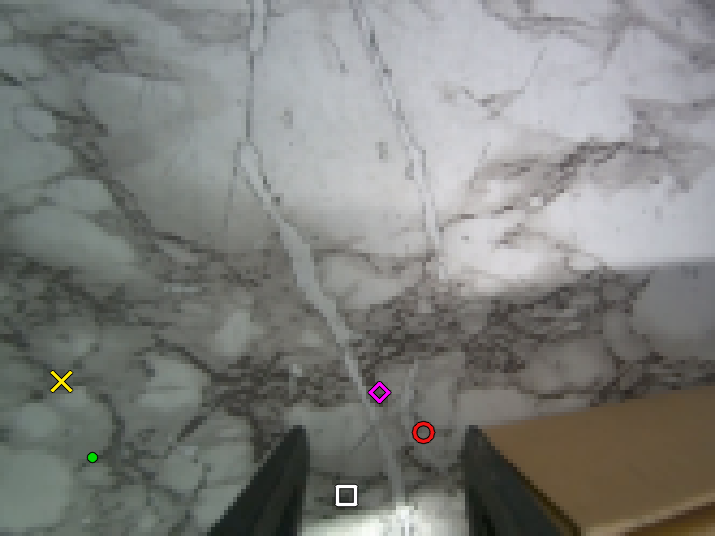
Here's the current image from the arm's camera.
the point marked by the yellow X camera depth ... 9.6 centimeters
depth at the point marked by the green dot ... 9.4 centimeters
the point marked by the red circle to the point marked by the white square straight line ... 3.2 centimeters
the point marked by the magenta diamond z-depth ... 10.3 centimeters
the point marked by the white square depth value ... 9.9 centimeters
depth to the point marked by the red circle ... 10.3 centimeters
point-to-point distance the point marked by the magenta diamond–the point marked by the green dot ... 8.7 centimeters
